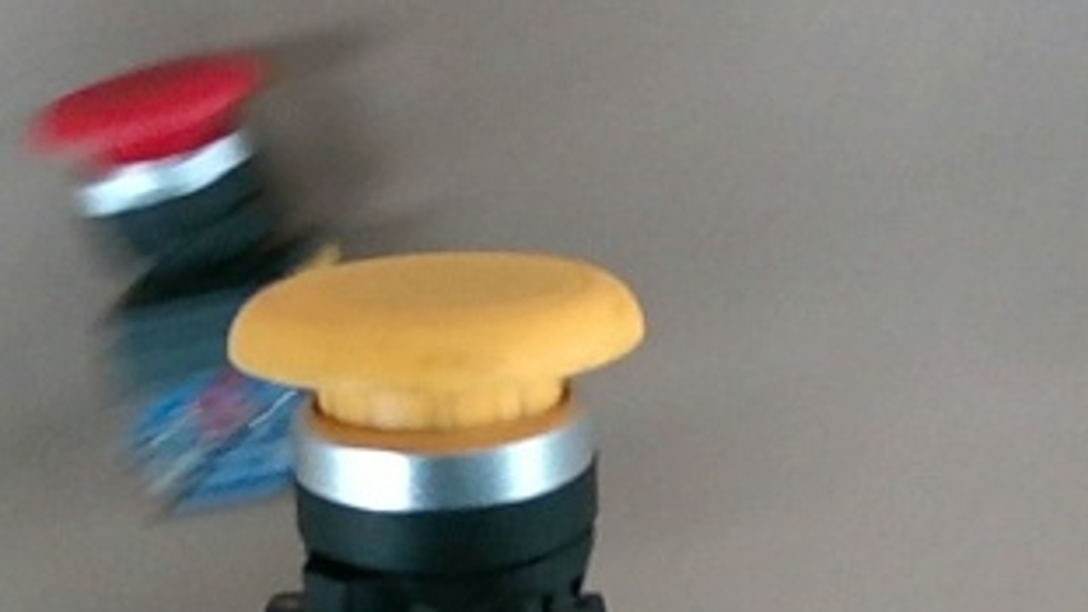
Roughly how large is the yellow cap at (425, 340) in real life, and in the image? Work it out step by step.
Physical size: about 3.9 cm
Edges: (232, 340), (638, 340)
Size in the image = 638 - 232 = 406 px
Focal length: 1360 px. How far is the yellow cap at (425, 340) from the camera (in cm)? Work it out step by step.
Depth = focal length * physical size / size in the image = 1360 * 3.9 / 406 = 13.1 cm
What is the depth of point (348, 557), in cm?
12.9
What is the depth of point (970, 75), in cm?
26.1
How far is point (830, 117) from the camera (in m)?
0.263
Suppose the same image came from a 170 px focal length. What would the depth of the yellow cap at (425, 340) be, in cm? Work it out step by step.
Depth = focal length * physical size / size in the image = 170 * 3.9 / 406 = 1.6 cm
